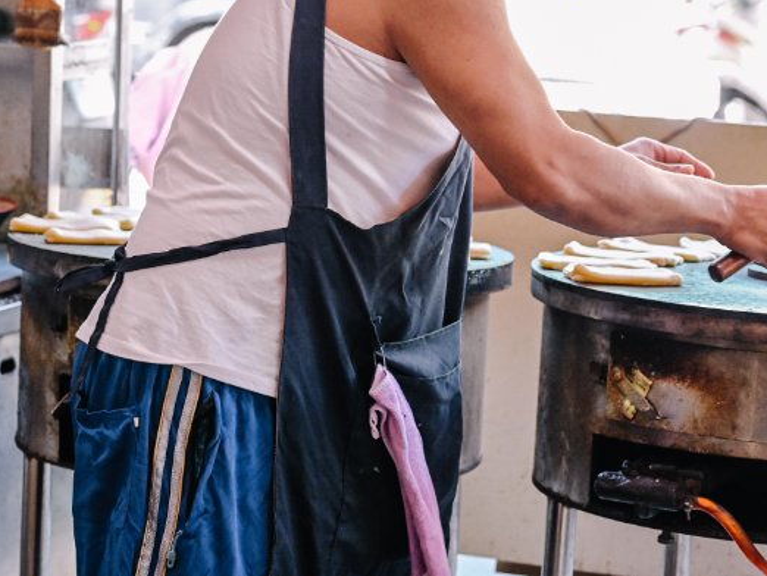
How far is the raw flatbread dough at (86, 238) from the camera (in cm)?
330.3
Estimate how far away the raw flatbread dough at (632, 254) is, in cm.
338.7
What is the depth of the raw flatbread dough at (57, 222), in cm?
339.3
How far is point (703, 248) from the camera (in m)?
3.589
